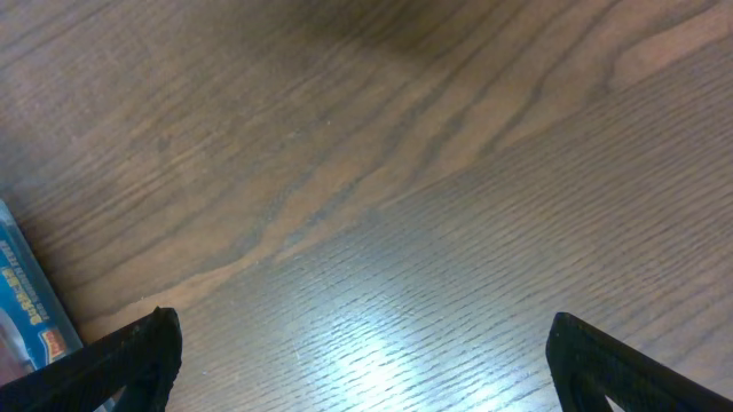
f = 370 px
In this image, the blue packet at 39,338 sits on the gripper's left.
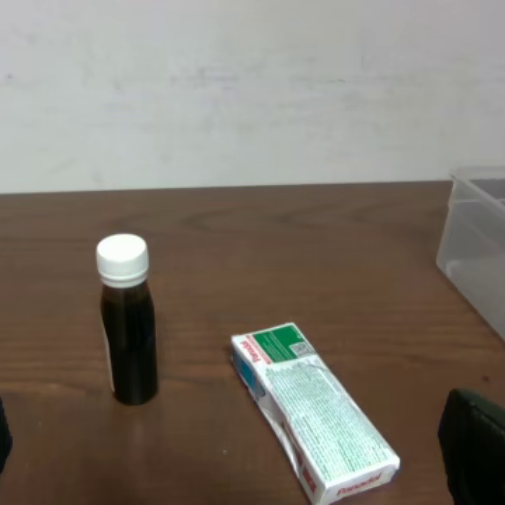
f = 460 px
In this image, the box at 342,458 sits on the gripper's right.
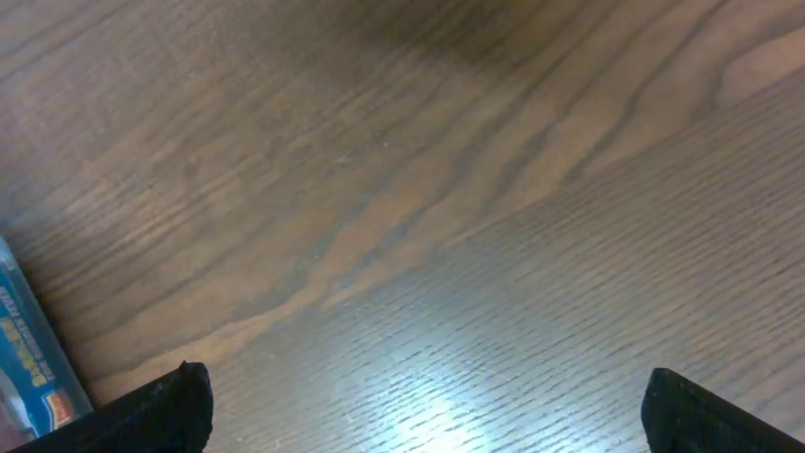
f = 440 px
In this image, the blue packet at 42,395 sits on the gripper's left.
